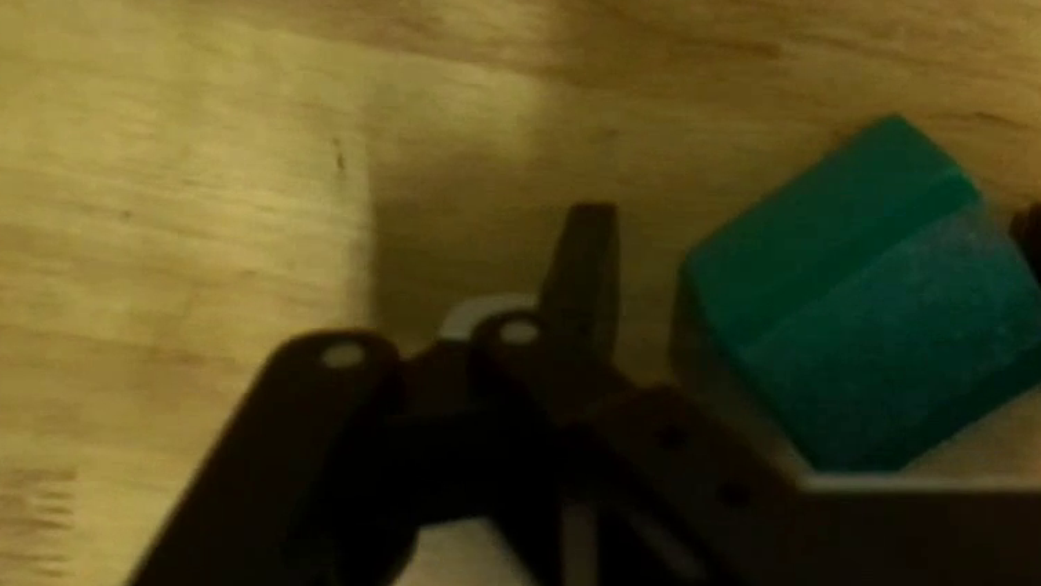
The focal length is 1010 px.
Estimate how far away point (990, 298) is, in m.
0.138
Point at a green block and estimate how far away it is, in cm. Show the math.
Location: (884, 317)
Opposite edges: (771, 193), (943, 442)
Size in pixels = √((943 - 771)² + (442 - 193)²) = 303 px
True size ≈ 4.4 cm
Depth = focal length × true size / size in pixels = 1010 × 4.4 / 303 = 14.7 cm
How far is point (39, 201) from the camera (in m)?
0.157
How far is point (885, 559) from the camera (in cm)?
7.8
